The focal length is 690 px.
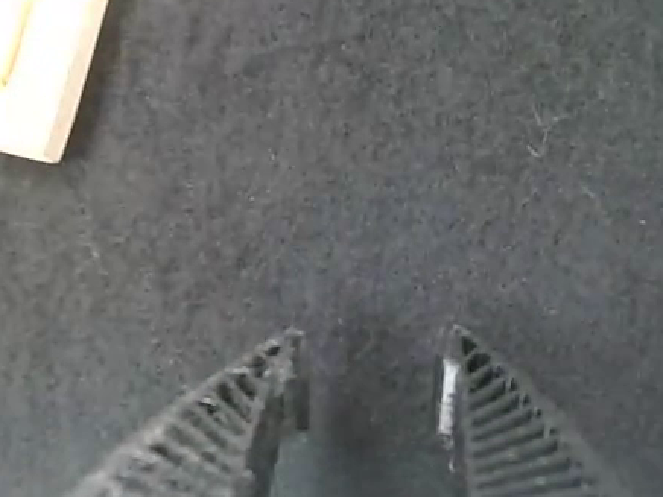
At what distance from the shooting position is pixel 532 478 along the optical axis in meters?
0.09

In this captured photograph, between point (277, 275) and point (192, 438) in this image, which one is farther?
point (277, 275)

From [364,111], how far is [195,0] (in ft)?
0.14

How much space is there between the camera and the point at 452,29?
152mm

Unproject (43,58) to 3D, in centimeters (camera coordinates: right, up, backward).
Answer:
(-5.9, 3.9, -14.5)

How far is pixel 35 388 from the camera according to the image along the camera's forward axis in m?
0.15

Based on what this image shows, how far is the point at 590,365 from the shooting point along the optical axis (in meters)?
0.15

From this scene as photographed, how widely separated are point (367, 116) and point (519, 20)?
0.04 m

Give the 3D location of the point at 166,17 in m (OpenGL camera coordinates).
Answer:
(-0.036, 0.050, -0.152)

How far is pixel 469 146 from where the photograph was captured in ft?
0.49

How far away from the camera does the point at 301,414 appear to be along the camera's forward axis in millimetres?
125

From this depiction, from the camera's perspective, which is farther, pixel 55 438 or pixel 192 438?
pixel 55 438

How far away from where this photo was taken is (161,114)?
0.15 m

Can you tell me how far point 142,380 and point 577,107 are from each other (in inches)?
4.35

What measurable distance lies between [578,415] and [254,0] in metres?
0.11

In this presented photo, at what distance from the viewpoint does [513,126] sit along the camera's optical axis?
151 mm

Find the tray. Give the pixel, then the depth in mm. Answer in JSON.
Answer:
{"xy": [58, 72], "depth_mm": 145}

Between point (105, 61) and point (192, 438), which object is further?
point (105, 61)
